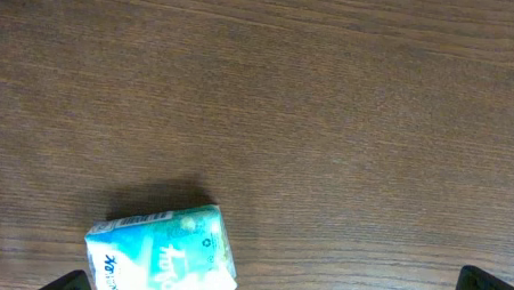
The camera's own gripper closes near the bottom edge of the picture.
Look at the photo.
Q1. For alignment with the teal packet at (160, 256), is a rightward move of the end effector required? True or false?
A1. False

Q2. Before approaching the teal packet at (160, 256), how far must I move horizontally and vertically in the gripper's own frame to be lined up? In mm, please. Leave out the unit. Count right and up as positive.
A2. -63, -64

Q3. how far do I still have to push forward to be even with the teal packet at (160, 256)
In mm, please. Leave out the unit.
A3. 86

